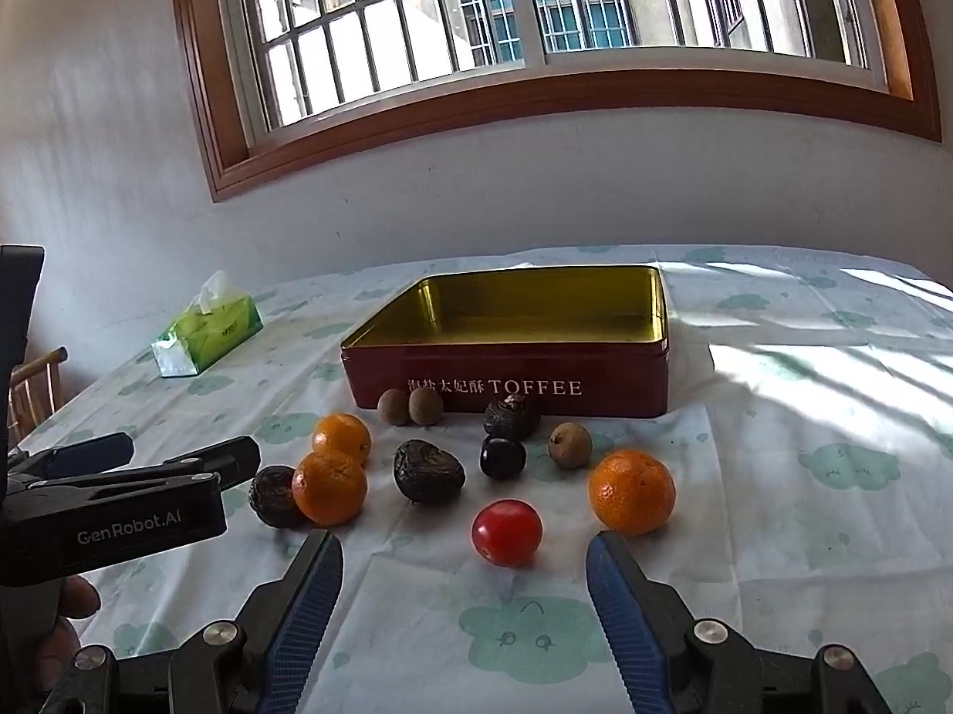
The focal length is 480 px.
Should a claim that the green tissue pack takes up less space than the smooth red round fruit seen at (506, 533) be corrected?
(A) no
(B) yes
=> B
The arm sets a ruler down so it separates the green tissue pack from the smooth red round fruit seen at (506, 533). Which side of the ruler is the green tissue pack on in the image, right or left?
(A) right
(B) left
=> B
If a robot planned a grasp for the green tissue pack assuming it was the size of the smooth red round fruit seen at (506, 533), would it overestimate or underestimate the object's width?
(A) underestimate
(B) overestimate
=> A
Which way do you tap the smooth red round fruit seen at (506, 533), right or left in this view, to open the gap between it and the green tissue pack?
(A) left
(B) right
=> B
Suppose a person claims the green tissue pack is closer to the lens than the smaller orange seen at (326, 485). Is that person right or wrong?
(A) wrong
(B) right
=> A
